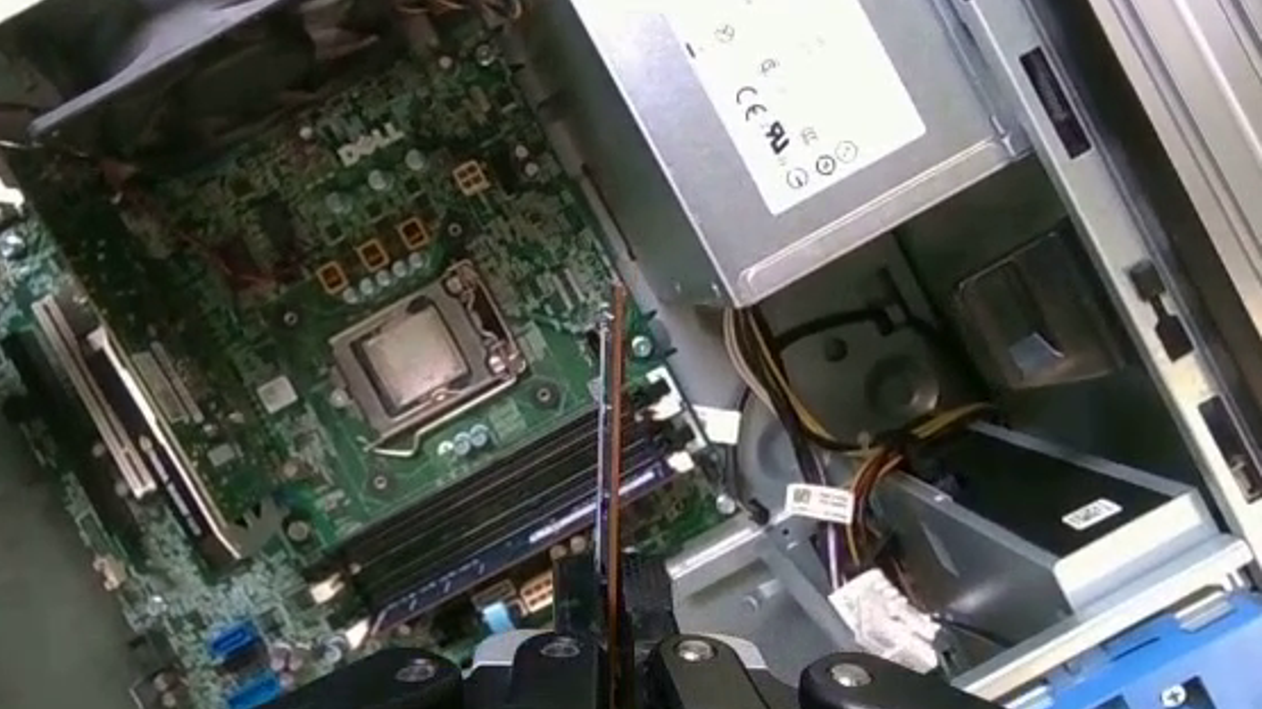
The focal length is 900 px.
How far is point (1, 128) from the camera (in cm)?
27.0
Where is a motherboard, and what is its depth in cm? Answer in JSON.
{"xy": [294, 366], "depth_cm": 36.3}
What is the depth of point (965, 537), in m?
0.271
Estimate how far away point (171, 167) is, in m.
0.297
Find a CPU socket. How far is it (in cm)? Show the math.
Pixel: (430, 355)
Edges: (357, 404), (501, 318)
Span in pixels = √((501 − 357)² + (404 − 318)²) = 168 px
Real span ≈ 6.7 cm
Depth = focal length × real span / span in pixels = 900 × 6.7 / 168 = 35.9 cm
